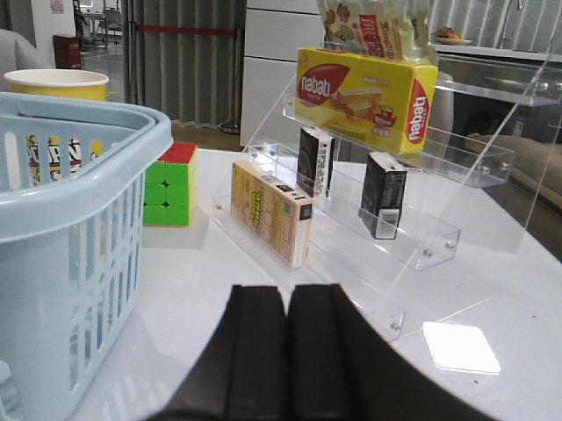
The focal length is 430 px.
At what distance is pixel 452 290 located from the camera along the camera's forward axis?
494mm

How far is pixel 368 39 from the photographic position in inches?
20.37

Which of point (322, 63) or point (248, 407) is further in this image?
point (322, 63)

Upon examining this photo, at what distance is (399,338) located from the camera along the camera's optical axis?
40.9 cm

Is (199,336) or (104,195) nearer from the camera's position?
(104,195)

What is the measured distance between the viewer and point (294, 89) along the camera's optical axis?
23.16 inches

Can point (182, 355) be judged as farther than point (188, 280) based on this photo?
No

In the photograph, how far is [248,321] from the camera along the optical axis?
0.095 metres

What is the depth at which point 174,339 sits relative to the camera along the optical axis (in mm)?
383

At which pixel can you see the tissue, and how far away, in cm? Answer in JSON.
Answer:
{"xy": [384, 194], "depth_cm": 40.5}

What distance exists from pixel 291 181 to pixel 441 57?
0.719 feet

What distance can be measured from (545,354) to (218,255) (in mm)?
350

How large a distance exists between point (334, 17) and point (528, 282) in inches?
15.82

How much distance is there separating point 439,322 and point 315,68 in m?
0.328

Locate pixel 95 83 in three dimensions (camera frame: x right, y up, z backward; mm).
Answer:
(-224, 143, -534)

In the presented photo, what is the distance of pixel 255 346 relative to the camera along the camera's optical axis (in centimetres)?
8.7

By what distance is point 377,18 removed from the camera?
0.487 m

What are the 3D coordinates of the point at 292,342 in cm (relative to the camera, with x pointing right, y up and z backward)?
(0.3, -3.0, -9.1)
